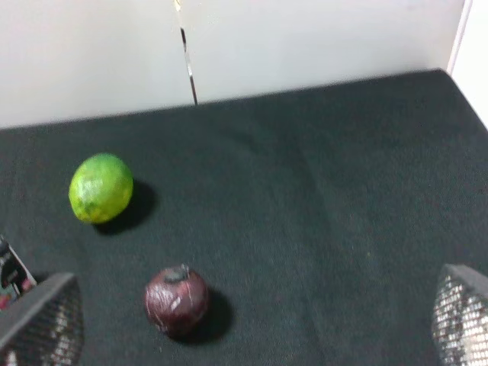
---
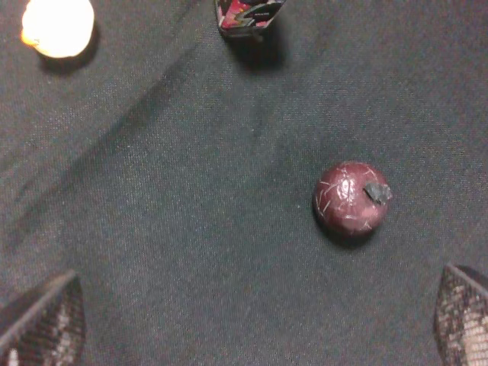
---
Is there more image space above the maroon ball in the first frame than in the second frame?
yes
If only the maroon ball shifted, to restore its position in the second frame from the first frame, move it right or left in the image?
right
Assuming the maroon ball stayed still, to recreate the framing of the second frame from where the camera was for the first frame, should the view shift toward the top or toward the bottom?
toward the bottom
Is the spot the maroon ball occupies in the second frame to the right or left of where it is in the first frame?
right
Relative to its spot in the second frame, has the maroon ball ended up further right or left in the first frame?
left
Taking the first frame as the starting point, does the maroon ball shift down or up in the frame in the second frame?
up
